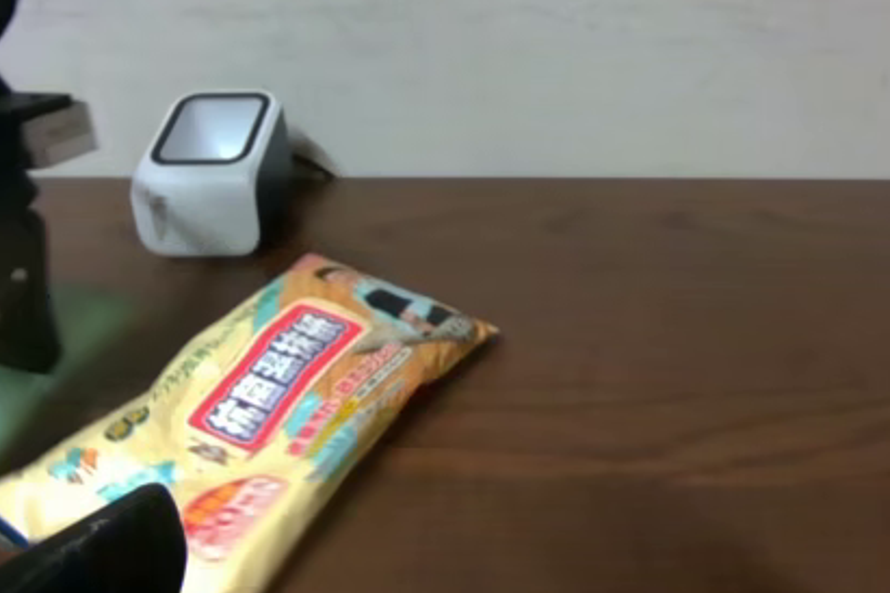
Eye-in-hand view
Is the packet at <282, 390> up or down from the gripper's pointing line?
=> down
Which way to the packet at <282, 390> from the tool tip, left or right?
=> left
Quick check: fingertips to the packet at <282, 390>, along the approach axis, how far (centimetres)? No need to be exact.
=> approximately 19 centimetres
